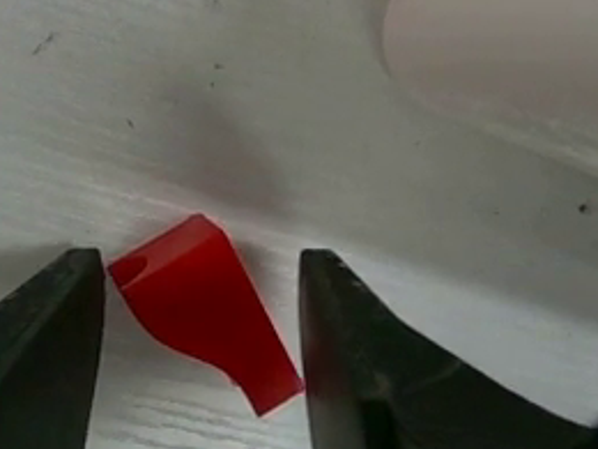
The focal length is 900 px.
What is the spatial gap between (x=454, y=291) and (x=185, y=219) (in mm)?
56

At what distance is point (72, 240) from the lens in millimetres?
149

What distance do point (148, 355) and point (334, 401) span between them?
0.200ft

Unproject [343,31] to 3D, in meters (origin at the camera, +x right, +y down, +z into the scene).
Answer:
(0.008, -0.034, 0.158)

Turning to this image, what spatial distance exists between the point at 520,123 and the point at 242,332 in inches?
2.19

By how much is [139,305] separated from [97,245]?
16 mm

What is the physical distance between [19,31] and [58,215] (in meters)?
0.03

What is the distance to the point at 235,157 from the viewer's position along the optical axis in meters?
0.16

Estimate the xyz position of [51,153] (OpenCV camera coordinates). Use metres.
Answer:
(-0.041, -0.012, 0.145)

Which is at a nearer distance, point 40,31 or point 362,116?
point 40,31

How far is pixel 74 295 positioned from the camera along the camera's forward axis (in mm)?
121

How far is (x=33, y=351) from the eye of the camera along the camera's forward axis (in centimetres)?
9.9

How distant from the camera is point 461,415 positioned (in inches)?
3.26

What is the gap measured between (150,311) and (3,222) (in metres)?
0.03

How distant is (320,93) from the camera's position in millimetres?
159

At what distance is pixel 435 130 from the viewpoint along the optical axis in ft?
0.55

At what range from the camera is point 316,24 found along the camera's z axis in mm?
156

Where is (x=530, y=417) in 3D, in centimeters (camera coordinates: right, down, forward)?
(2.1, 1.7, 8.3)

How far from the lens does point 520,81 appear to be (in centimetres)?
10.9
